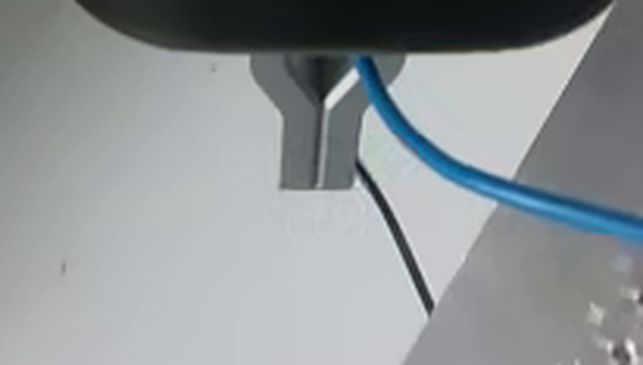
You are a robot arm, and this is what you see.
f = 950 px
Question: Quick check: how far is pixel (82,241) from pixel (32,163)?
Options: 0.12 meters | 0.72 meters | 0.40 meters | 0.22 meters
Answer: 0.22 meters

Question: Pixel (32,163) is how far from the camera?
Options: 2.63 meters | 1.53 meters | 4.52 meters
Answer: 1.53 meters

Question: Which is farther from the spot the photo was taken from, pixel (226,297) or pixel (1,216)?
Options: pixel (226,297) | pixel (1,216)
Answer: pixel (1,216)

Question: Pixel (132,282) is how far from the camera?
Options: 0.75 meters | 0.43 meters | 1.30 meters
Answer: 1.30 meters

